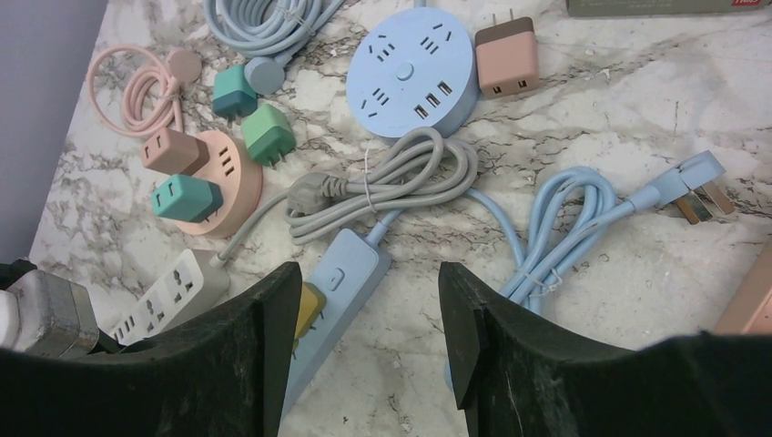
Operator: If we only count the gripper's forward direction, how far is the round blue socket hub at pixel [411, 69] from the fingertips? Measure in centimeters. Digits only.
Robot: 20.3
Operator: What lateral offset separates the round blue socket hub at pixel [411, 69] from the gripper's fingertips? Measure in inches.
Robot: right: 1.1
